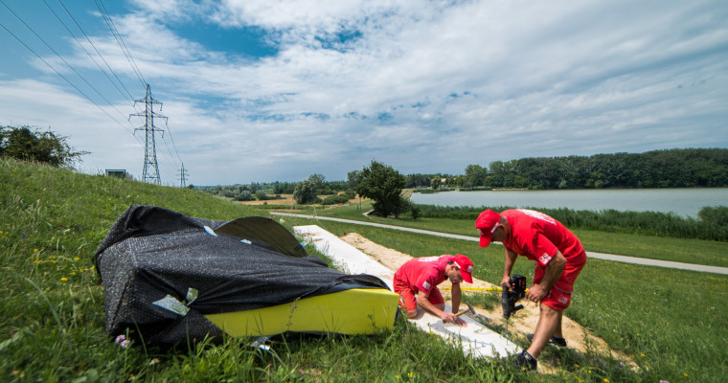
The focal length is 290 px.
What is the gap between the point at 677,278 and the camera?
11.5m

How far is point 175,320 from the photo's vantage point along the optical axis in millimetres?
1994

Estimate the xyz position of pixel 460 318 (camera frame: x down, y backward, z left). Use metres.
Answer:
(1.66, -3.84, -1.26)

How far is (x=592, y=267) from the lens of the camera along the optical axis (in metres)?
12.6

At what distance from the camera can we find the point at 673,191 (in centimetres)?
6053

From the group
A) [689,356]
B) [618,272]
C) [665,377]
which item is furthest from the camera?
[618,272]

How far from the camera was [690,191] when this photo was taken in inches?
2215

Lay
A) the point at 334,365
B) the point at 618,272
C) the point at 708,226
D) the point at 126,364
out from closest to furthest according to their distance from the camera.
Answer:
the point at 126,364
the point at 334,365
the point at 618,272
the point at 708,226

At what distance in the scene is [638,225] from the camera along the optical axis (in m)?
29.8

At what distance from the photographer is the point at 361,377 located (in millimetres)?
1967

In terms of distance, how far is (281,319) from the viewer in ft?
7.75

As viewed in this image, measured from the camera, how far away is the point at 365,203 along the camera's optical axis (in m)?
59.3

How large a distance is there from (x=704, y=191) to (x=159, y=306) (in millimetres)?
82961

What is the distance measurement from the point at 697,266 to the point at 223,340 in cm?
2164

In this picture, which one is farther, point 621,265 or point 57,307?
point 621,265

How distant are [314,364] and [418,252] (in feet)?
32.4

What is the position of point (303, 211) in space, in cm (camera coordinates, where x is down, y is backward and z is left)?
(267, -3997, 827)

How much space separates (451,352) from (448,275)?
143 cm

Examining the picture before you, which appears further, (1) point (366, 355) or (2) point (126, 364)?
(1) point (366, 355)

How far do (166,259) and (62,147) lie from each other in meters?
19.2

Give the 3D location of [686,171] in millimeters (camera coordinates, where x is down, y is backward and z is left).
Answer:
(-4430, -66312, -72720)

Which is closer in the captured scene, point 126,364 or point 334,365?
point 126,364

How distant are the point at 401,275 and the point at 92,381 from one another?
3504mm
